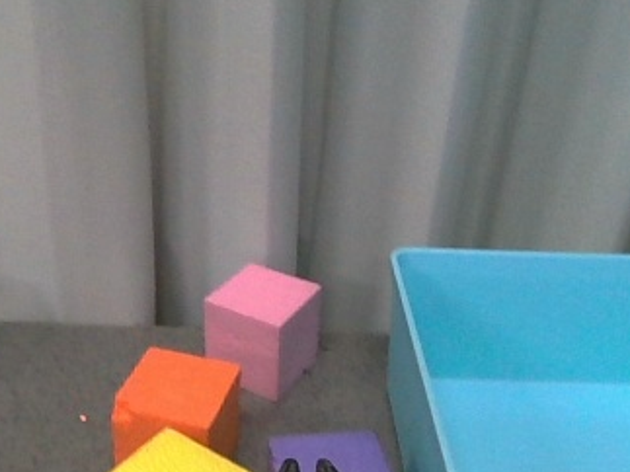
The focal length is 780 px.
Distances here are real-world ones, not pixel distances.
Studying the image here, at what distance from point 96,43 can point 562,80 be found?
12.94 inches

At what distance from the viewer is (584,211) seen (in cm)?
60.6

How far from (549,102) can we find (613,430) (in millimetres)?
239

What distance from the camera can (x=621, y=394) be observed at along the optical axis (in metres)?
0.558

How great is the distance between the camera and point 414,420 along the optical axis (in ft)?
1.396

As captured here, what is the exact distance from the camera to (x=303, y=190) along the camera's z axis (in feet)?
1.926

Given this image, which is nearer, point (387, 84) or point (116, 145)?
point (116, 145)

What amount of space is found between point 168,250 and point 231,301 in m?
0.106

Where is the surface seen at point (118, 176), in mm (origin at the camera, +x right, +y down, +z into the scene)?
(-139, -42, 542)

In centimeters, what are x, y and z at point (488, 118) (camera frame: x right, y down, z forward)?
(12.6, -8.6, 60.1)

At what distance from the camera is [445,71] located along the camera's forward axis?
539 mm

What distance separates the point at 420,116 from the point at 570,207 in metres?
0.143

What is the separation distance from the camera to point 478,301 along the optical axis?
53.4cm

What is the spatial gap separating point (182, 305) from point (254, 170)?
14.4 cm

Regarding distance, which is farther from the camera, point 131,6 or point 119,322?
point 119,322

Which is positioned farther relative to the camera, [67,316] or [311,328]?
[67,316]

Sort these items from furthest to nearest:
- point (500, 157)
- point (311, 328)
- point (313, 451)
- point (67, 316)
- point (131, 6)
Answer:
point (500, 157) → point (67, 316) → point (311, 328) → point (131, 6) → point (313, 451)

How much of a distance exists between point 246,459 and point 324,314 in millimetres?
194

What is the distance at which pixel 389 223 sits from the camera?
1.991 ft

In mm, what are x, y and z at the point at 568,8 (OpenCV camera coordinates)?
(171, -154, 570)

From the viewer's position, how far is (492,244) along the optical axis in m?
0.659

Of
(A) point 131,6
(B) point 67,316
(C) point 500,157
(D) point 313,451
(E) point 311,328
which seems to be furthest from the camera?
(C) point 500,157

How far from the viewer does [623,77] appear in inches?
21.99
